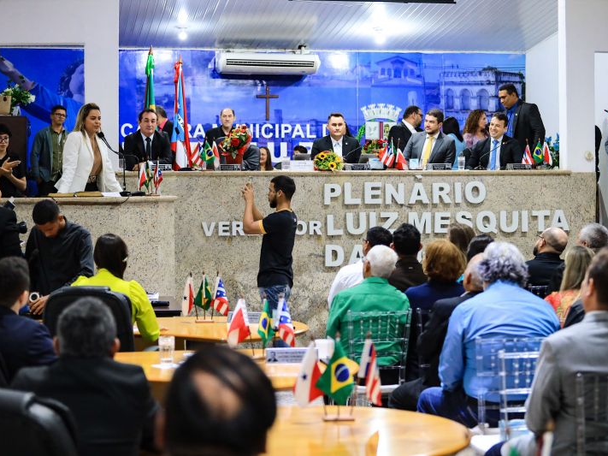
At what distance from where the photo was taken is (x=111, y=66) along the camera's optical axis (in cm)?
973

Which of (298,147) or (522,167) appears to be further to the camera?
(298,147)

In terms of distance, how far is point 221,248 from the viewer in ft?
32.0

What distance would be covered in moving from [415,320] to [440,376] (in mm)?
955

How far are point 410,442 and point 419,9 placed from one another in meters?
11.2

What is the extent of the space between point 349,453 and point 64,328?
0.93 m

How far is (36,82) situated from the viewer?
545 inches

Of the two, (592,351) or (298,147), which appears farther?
(298,147)

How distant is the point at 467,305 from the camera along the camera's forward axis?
4.18 meters

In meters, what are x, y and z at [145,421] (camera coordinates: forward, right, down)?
(2.78, -0.47, 0.58)

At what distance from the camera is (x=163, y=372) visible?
4.07 metres

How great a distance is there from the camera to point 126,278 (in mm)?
8164

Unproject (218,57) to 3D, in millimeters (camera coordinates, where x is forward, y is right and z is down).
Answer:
(15976, -1463, -2912)

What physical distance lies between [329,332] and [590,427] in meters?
2.32

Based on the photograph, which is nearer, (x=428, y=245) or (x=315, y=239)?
(x=428, y=245)

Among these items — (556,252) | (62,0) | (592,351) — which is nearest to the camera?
(592,351)

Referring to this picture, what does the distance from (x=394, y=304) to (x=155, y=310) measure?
6.87 feet

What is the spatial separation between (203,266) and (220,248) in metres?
0.25

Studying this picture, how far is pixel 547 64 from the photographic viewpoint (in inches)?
623

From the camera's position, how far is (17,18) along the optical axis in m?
9.79

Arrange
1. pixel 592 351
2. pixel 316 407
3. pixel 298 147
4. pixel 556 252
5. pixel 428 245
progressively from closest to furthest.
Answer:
pixel 592 351 → pixel 316 407 → pixel 428 245 → pixel 556 252 → pixel 298 147

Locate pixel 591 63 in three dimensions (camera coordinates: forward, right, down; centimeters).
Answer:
(1070, 330, -189)

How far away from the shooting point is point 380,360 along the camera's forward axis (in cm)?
520
